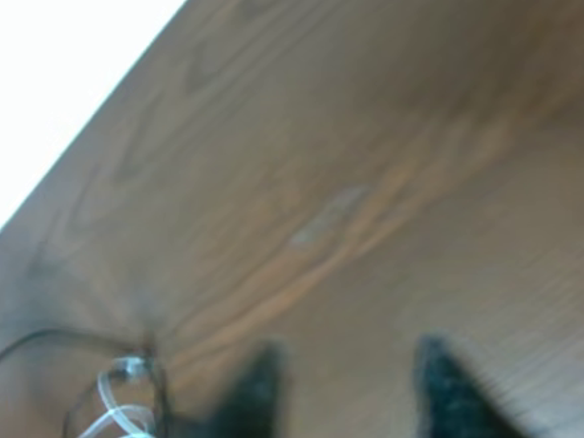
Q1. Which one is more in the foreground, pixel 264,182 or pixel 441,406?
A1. Pixel 441,406.

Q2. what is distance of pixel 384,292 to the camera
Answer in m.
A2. Approx. 0.319 m.

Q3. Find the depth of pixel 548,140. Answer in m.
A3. Approx. 0.266 m.

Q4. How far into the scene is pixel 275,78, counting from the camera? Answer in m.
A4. Approx. 0.404 m.

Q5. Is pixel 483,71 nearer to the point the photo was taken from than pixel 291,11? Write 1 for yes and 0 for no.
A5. 1

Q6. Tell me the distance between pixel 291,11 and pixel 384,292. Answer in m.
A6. Approx. 0.271 m.

